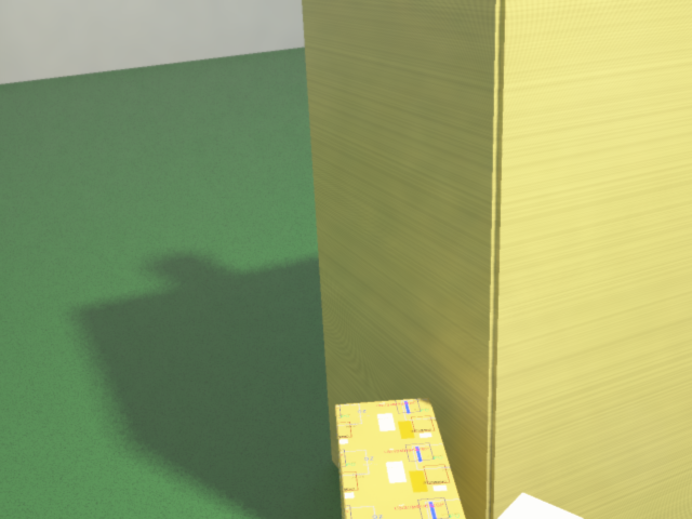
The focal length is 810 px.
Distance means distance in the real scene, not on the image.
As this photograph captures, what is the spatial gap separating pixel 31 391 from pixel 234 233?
582 millimetres

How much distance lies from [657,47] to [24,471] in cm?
72.8

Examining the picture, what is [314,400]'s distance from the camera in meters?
0.951

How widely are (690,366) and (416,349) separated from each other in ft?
0.670

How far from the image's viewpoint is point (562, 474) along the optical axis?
57.9 centimetres

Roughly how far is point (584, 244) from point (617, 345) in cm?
9.0

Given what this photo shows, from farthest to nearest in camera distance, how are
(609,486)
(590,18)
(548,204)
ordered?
(609,486), (548,204), (590,18)

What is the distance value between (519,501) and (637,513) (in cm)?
24.0

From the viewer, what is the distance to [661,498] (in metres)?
0.641

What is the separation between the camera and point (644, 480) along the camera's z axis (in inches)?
24.55

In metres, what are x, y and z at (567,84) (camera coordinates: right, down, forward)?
(0.129, -0.102, 0.470)

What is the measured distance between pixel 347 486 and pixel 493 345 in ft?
0.417

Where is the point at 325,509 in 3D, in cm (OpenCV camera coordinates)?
(-1.9, 23.8, 76.9)

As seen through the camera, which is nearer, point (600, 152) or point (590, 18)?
point (590, 18)

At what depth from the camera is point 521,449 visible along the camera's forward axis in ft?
1.809

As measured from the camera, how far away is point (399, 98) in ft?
1.817

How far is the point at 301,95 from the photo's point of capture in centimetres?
280.1

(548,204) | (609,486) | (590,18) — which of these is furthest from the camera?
(609,486)

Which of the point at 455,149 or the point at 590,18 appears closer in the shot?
the point at 590,18

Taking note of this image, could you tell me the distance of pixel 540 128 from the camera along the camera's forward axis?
471 millimetres

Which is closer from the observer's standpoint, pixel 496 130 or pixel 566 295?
pixel 496 130

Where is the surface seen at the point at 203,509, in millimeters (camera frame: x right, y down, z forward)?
(-137, 241, 777)

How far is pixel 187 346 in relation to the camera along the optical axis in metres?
1.095
